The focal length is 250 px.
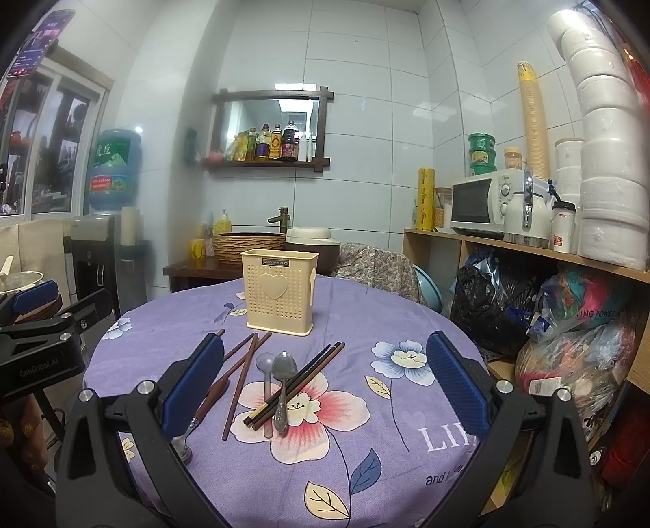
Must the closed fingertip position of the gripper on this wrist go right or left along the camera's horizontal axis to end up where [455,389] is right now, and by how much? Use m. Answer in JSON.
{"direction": "right", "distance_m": 0.049}

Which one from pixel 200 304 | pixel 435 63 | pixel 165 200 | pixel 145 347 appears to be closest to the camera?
pixel 145 347

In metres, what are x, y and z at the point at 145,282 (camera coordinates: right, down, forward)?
(-0.932, 0.102, 1.048)

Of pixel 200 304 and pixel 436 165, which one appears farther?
pixel 436 165

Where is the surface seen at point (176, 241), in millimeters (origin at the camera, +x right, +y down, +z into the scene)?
(-764, -108, 1120)

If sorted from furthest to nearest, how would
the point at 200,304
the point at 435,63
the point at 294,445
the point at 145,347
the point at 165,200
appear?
the point at 435,63 → the point at 165,200 → the point at 200,304 → the point at 145,347 → the point at 294,445

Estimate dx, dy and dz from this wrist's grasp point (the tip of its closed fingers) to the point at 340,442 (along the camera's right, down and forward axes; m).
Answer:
(0.015, 0.154, 0.084)

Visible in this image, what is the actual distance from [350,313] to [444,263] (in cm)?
98.4

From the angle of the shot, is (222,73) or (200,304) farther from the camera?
(222,73)

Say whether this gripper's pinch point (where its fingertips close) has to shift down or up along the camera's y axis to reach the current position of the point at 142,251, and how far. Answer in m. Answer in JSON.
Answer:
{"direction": "up", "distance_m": 0.089}

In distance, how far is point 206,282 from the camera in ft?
3.563

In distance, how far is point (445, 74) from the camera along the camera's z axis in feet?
3.663

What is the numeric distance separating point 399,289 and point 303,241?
1.532ft

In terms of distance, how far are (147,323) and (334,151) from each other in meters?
1.343

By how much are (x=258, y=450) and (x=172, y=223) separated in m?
1.185

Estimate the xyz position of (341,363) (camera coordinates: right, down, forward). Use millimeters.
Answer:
(27, 161, 376)

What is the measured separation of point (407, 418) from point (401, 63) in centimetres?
199.0

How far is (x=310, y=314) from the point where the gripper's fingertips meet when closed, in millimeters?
366

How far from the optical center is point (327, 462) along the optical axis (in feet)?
0.609

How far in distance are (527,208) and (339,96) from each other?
130.9cm

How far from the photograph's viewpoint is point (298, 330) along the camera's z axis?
0.470 m

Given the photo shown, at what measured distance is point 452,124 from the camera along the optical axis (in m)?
1.162

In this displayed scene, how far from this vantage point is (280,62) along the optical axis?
1.267 m

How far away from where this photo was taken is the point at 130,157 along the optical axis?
0.819 meters

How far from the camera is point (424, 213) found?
4.230 feet

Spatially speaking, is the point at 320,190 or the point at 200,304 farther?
the point at 320,190

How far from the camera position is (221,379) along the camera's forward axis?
29.8 centimetres
